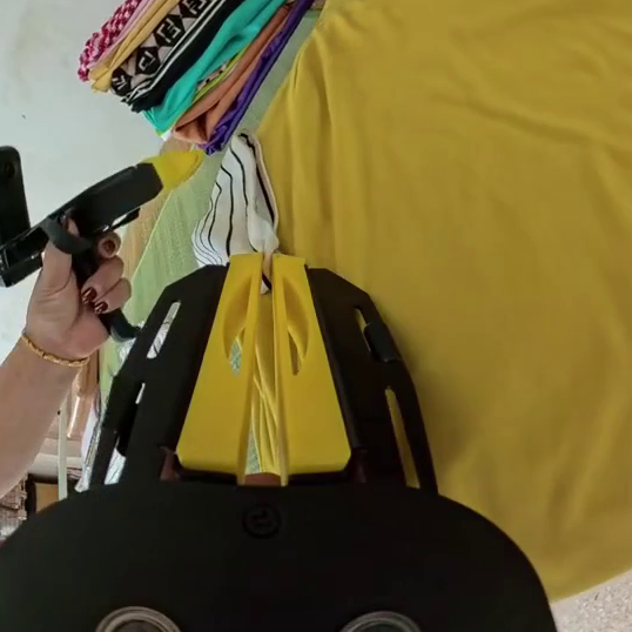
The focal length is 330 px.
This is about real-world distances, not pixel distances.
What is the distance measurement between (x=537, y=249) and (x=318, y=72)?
205mm

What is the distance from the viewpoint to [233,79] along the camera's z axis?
419mm

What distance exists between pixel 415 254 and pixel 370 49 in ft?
0.530

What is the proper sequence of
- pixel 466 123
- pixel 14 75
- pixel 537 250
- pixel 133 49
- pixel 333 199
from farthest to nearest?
1. pixel 14 75
2. pixel 133 49
3. pixel 333 199
4. pixel 466 123
5. pixel 537 250

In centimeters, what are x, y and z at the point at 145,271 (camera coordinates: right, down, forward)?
(-43.7, -10.6, 75.7)

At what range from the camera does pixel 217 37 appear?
34.9cm

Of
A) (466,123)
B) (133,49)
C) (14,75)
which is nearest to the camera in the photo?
(466,123)

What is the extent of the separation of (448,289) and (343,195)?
0.276 ft

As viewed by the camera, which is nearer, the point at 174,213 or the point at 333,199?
the point at 333,199

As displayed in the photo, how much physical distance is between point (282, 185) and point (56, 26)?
0.973m

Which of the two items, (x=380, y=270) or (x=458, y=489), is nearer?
(x=458, y=489)

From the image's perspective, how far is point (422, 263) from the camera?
0.147 m

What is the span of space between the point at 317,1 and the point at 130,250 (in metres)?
0.864

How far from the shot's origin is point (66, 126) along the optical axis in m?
0.680

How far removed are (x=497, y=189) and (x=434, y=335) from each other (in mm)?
70

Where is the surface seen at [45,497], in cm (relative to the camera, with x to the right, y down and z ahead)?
(-223.5, 170.6, 199.3)

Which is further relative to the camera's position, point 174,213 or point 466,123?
point 174,213

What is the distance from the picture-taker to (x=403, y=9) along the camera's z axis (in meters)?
0.167

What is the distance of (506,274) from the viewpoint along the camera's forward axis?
121 mm

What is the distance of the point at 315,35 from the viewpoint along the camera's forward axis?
8.59 inches

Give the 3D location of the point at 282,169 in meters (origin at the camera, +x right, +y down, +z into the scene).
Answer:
(-0.023, -0.107, 0.224)

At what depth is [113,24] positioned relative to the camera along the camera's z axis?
29.7cm

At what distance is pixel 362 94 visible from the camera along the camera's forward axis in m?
0.185
